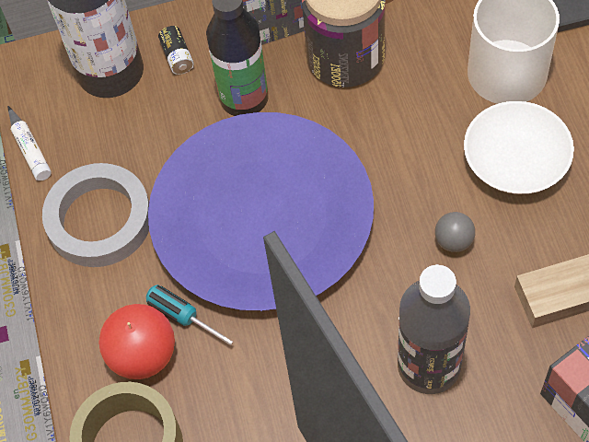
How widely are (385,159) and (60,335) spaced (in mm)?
384

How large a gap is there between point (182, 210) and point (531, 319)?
372mm

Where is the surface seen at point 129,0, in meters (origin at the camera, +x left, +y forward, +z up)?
(0.245, 1.767, 0.327)

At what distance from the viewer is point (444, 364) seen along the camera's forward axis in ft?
3.528

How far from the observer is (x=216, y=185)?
1.260 metres

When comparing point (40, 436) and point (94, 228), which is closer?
point (94, 228)

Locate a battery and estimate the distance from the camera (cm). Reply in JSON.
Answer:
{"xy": [176, 50], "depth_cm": 132.1}

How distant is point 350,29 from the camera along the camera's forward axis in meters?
1.221

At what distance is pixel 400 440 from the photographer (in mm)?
645

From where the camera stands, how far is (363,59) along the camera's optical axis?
127.0 cm

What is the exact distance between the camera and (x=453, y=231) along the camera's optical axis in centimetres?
117.9

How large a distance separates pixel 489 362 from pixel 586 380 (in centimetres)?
11.7

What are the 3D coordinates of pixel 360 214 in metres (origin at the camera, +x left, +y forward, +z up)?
(-0.067, 1.217, 0.007)

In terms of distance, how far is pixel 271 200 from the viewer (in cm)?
124.8

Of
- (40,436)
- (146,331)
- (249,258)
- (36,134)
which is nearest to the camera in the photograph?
(146,331)

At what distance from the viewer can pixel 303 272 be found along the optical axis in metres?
1.201

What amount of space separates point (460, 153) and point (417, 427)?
30.7 centimetres

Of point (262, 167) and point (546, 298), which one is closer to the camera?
point (546, 298)
